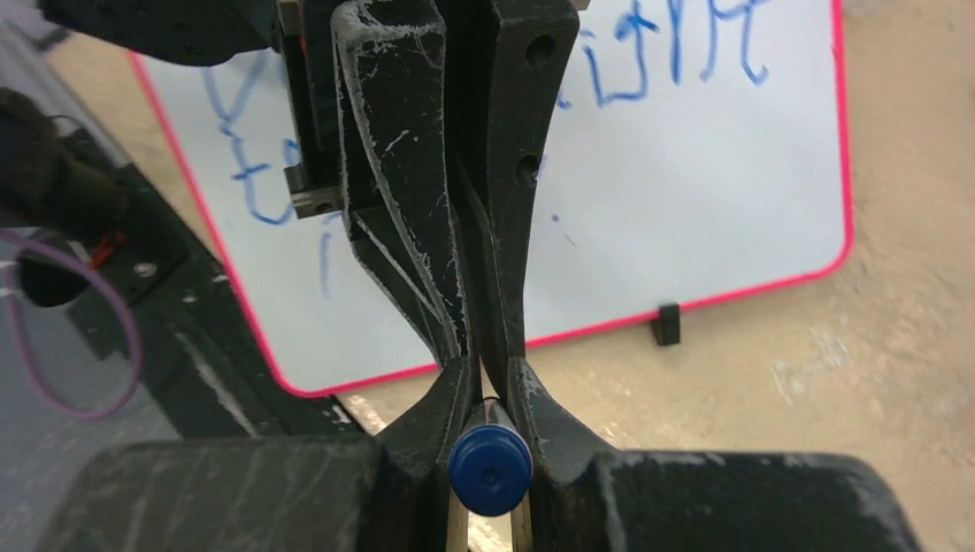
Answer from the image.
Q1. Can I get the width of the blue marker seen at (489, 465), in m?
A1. Around 0.012 meters, I'd say.

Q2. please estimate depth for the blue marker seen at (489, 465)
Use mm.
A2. Its depth is about 68 millimeters.

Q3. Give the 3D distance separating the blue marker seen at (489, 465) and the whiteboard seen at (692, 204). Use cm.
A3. It's about 29.2 centimeters.

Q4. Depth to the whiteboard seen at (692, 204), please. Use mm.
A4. Looks like 320 millimeters.

